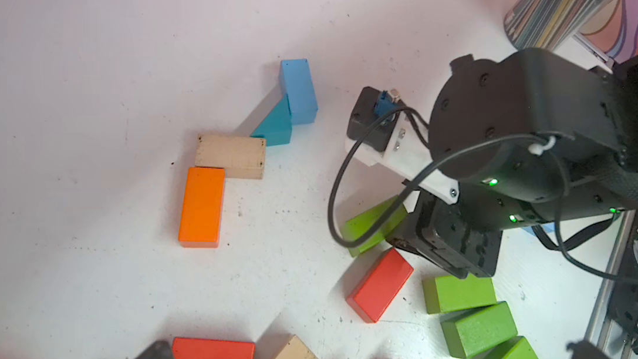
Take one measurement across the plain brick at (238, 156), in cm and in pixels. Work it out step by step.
Real size ≈ 5.9 cm
Edges: (196, 153), (265, 159)
Size in the image = √((265 - 196)² + (159 - 153)²) = 69 px
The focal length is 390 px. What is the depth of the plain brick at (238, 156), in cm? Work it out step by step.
Depth = focal length × real size / size in the image = 390 × 5.9 / 69 = 33.3 cm
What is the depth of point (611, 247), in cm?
47.0
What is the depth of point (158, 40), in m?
0.41
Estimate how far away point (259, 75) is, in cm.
42.3
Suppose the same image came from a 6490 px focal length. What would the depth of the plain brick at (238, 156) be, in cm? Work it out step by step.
Depth = focal length × real size / size in the image = 6490 × 5.9 / 69 = 554.9 cm
